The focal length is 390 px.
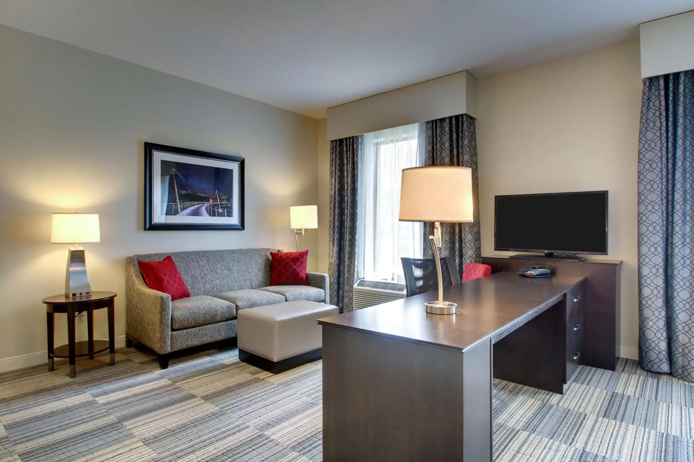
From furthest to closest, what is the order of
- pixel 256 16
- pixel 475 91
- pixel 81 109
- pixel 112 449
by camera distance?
1. pixel 475 91
2. pixel 81 109
3. pixel 256 16
4. pixel 112 449

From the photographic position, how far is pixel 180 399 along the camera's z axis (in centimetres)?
264

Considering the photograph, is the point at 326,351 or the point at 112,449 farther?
the point at 112,449

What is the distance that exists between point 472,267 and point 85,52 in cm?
399

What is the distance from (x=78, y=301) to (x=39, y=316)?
587 millimetres

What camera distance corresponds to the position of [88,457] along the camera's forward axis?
1976 millimetres

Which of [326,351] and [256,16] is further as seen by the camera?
[256,16]

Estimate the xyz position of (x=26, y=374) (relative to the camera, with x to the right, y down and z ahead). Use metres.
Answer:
(-2.53, 1.13, 3.06)

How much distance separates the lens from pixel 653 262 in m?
3.05

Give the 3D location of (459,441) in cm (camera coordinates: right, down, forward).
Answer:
(39, 73, 134)

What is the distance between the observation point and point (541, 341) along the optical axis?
2.73 m

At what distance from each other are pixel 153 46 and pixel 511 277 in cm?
363

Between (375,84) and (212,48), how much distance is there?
175 cm

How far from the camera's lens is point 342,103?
198 inches

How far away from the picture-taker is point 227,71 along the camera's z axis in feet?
12.9

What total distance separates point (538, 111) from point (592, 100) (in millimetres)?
453

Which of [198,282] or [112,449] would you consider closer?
[112,449]

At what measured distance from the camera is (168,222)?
4059 mm

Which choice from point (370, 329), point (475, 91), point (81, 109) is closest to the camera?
point (370, 329)

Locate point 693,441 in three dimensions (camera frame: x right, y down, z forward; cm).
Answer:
(188, 114, 211)

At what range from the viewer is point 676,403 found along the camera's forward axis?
254cm

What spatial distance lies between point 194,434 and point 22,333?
2.09 m

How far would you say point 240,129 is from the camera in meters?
4.72
